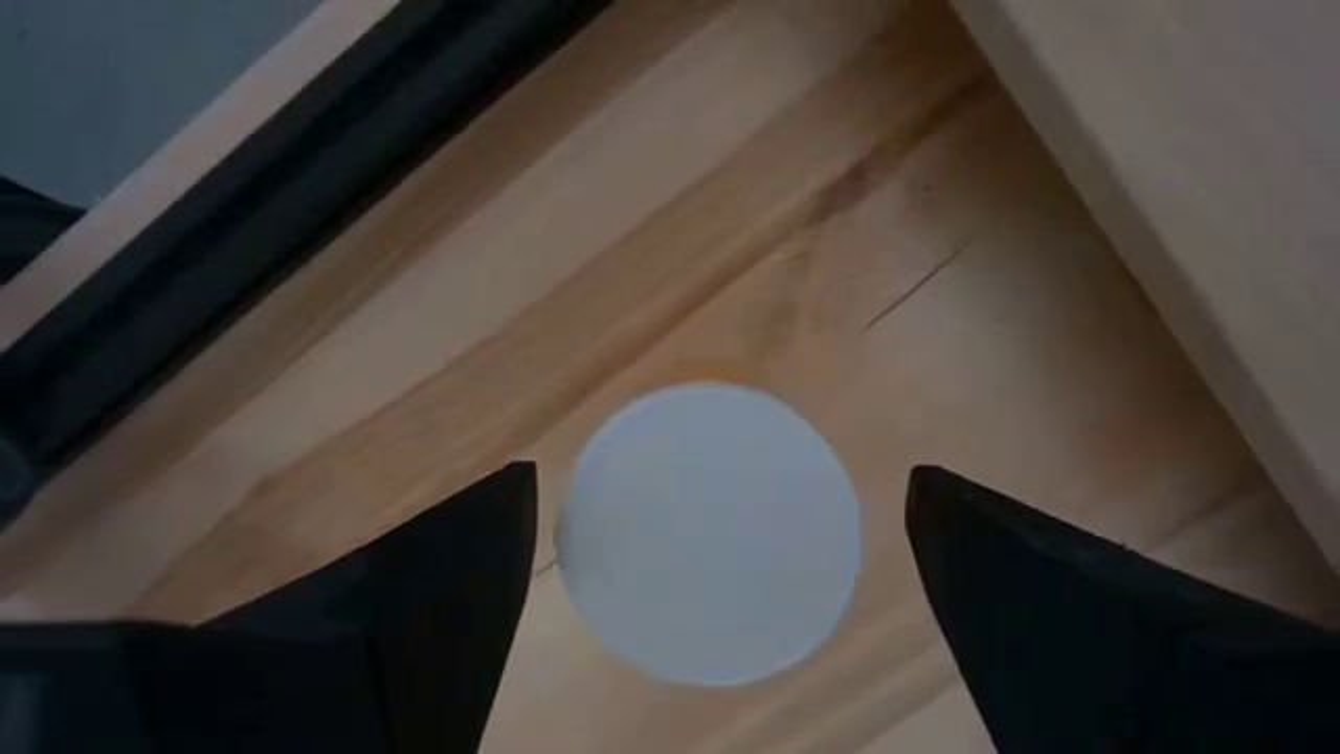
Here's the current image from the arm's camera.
Seen from the camera, the white cap lies at a depth of 3.8 in.
The white cap measures 1.6 in across.
